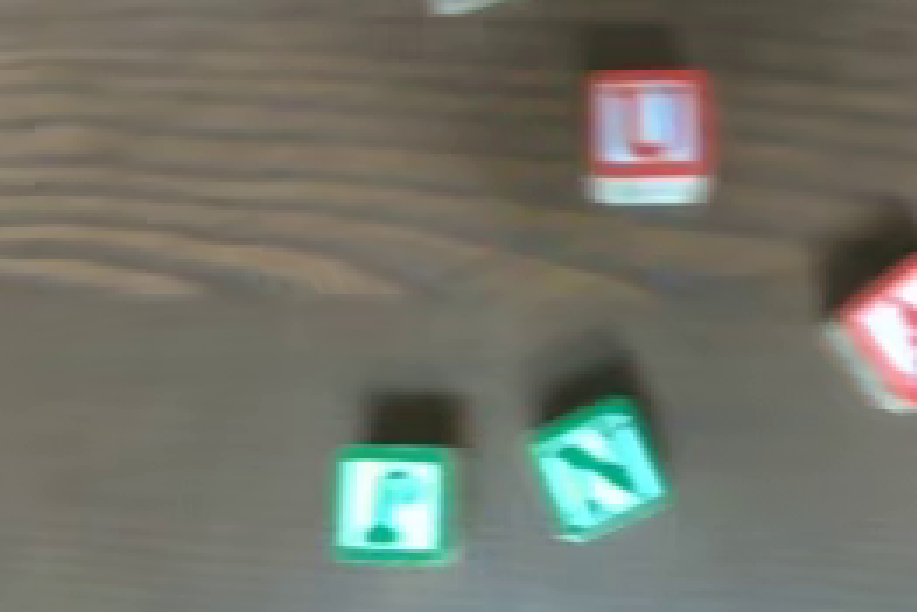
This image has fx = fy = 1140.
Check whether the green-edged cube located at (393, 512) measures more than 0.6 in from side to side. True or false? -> true
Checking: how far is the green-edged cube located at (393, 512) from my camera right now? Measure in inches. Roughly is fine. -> ~12 in
